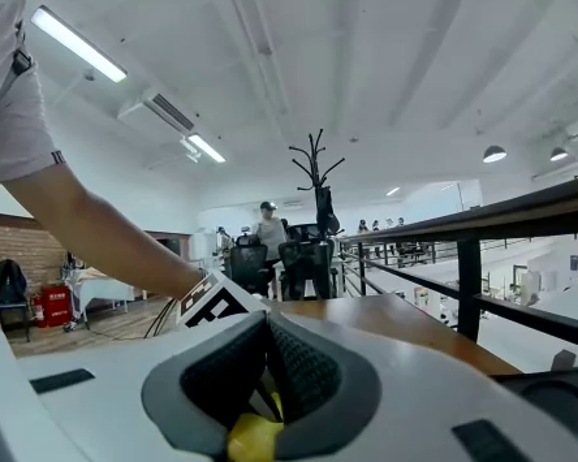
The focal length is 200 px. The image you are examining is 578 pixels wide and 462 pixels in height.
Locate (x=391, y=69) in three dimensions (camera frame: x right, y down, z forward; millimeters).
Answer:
(1758, -2576, 2489)

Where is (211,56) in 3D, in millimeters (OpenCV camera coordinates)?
(-1026, -2448, 2022)

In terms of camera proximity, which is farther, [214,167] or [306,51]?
[214,167]

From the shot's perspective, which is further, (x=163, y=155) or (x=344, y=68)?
(x=163, y=155)

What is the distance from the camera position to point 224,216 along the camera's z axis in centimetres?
540.7

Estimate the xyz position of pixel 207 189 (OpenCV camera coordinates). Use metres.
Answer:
(-2.350, -1.199, 5.297)

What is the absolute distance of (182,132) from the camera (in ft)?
9.52

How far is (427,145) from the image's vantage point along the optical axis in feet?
14.35

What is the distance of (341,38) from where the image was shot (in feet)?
6.52

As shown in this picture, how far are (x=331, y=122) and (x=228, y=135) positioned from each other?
2.36 meters

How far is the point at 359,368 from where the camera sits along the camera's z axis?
0.192ft

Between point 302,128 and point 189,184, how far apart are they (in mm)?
3520

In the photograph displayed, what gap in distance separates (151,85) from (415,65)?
164.18 inches

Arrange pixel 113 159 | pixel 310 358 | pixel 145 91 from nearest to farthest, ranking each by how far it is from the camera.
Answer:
1. pixel 310 358
2. pixel 145 91
3. pixel 113 159

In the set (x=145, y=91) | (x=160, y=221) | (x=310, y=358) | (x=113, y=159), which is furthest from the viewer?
(x=160, y=221)

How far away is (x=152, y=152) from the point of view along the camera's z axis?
3683mm

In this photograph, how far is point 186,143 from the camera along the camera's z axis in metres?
3.36

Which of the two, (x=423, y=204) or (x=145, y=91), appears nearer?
(x=145, y=91)

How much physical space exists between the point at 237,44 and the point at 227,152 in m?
2.99

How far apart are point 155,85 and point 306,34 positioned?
7.545ft

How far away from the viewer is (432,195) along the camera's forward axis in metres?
4.95

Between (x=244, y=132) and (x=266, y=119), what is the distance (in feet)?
2.16

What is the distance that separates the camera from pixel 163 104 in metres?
2.21
